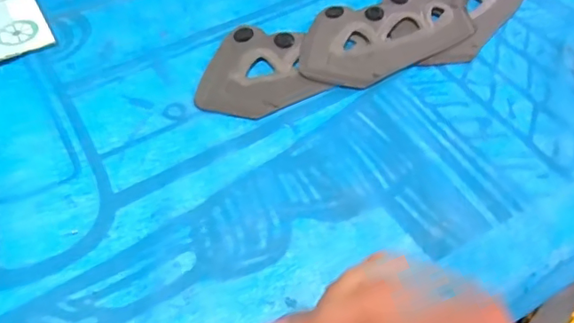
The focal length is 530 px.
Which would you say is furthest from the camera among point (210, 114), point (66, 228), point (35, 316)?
point (210, 114)

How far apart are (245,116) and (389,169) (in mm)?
134

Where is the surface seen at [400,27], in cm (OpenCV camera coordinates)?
(11.4, -13.3, 53.1)

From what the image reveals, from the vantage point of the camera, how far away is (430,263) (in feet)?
1.18

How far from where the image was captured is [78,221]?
0.40 metres

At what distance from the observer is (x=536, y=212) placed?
37.9cm

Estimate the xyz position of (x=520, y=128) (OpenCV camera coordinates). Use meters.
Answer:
(0.195, -0.028, 0.440)

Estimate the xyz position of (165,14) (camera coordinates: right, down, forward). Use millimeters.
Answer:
(-129, -156, 575)

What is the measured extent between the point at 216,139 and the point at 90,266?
139 millimetres

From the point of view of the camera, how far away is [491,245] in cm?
36.4

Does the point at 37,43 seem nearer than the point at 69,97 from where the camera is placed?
No

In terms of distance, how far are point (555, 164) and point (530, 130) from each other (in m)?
0.04

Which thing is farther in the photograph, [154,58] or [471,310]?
[154,58]

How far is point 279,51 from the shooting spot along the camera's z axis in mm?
512

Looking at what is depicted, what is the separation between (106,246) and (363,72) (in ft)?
0.87

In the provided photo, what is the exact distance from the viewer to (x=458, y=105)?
1.525 ft

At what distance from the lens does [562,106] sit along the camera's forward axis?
451 mm

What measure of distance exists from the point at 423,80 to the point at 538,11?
0.578ft

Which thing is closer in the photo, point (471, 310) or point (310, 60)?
point (471, 310)

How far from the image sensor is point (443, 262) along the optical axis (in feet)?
1.18

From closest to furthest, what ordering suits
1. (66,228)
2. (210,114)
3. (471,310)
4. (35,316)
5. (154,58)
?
(471,310) < (35,316) < (66,228) < (210,114) < (154,58)

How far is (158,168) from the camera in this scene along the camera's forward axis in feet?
1.42

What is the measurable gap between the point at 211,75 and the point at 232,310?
23.4 cm
